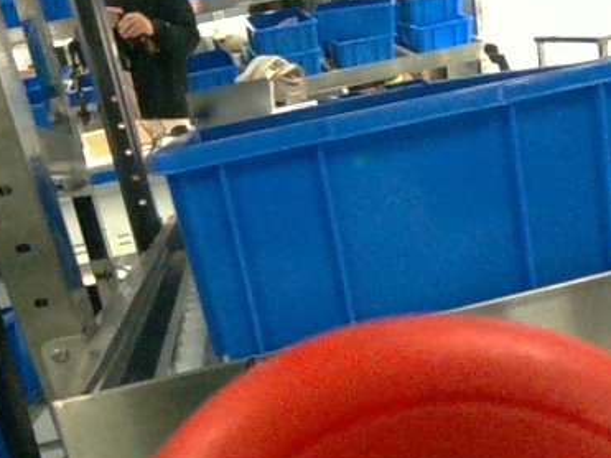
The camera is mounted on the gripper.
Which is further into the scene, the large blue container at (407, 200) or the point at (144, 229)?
the point at (144, 229)
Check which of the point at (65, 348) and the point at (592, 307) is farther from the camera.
the point at (65, 348)
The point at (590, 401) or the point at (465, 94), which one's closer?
the point at (590, 401)
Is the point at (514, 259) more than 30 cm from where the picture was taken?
yep
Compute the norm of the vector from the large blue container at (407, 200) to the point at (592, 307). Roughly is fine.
about 16 cm
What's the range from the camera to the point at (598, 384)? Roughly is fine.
about 14 cm
